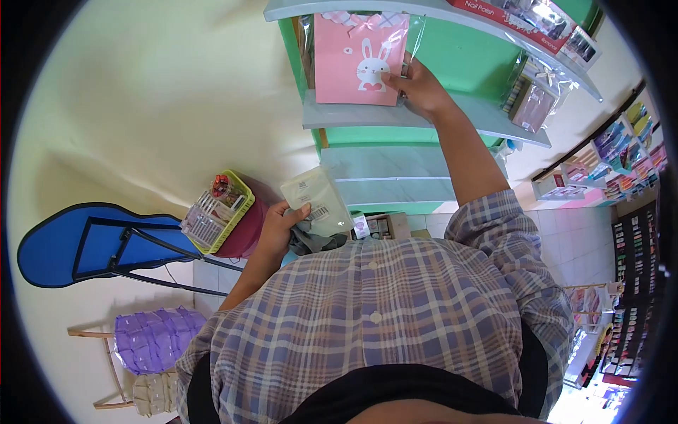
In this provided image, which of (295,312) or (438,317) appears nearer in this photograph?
(438,317)

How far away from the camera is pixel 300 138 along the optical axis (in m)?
0.588

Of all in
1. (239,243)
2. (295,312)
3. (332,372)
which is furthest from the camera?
(239,243)

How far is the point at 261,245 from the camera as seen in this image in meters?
0.380

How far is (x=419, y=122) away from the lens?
351mm

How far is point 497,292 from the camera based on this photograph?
0.542ft

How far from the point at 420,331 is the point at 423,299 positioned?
0.120 ft

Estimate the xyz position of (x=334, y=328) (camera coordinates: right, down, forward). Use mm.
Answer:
(-5, 106, 192)

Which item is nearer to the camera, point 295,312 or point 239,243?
point 295,312

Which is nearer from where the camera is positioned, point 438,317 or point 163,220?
point 438,317

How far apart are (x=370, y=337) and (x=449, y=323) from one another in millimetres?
73

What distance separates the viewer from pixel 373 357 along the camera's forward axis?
0.153 m

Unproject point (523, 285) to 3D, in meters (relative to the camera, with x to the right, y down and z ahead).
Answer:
(0.193, 0.069, 0.160)

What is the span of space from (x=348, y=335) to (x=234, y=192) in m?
0.664

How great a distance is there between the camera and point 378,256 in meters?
0.276

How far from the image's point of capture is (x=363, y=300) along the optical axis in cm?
21.4

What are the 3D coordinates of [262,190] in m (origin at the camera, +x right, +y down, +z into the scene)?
(-0.292, -0.109, 0.768)

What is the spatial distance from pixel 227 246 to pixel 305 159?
1.373ft

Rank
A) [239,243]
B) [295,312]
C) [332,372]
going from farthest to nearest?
[239,243], [295,312], [332,372]

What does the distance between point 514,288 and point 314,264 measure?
0.250 m

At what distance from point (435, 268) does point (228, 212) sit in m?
0.701

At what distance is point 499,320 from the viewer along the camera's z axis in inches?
5.03

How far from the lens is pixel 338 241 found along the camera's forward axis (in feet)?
1.415
